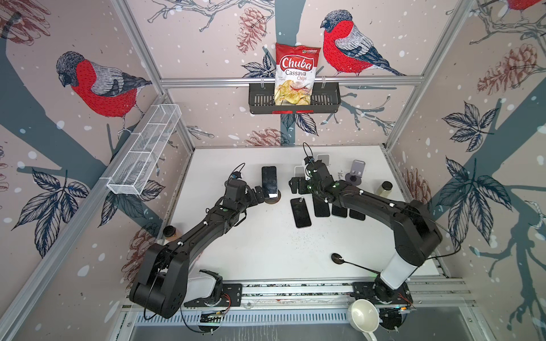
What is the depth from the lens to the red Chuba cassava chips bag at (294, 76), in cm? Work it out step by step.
Real size ≈ 16.4 cm
Edge pixels: (275, 73), (314, 78)
Size in pixels = √((314 − 275)² + (78 − 73)²) = 39 px
Focal length ≈ 210 px
Distance = focal length × real size / size in pixels = 210 × 16.4 / 39 = 88.3 cm
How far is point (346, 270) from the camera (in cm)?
81.4
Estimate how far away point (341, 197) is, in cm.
63.0
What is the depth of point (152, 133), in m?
0.855
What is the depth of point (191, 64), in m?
0.911
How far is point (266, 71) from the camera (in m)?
0.948
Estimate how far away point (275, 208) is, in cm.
97.6
